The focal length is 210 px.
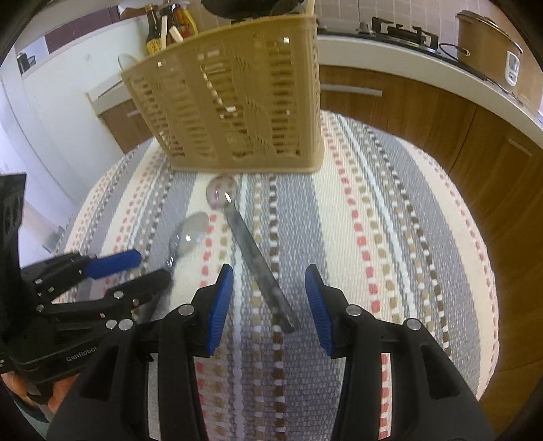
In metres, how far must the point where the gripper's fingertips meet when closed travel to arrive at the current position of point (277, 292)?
0.019

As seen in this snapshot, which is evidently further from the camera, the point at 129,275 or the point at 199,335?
the point at 129,275

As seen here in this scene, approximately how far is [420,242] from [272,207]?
132 mm

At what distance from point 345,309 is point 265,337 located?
71 millimetres

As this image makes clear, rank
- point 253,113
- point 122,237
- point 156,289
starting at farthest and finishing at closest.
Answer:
point 122,237 → point 253,113 → point 156,289

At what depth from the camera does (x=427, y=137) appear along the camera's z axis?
1.051 feet

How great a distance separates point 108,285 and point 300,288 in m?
0.195

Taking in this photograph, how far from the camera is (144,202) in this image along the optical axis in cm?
22.0

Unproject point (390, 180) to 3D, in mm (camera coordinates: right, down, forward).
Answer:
(118, -39, 178)

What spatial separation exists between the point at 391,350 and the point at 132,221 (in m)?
0.261

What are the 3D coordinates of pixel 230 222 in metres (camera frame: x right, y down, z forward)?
(-0.035, 0.001, 0.181)

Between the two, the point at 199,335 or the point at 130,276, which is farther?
the point at 130,276

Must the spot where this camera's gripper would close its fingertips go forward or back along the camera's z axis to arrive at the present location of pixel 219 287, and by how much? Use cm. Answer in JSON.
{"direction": "back", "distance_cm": 3.1}

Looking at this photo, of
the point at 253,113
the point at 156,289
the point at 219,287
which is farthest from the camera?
the point at 253,113

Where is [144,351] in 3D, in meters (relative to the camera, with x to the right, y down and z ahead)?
(-0.052, 0.054, 0.062)

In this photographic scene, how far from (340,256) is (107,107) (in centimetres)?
69.2

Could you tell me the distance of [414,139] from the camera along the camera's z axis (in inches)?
13.27

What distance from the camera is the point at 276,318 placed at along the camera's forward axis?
0.131 meters

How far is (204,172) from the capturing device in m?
0.225

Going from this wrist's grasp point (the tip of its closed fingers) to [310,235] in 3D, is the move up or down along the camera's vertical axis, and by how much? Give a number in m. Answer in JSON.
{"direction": "up", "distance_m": 0.025}

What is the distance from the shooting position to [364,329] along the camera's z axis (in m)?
0.065

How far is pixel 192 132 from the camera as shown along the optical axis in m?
0.181

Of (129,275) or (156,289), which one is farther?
(129,275)

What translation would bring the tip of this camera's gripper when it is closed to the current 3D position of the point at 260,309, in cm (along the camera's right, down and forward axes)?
(-0.8, 2.5, 0.7)

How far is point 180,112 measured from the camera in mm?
162

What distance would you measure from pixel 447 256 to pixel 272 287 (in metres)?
0.149

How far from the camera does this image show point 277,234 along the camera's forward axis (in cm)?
16.7
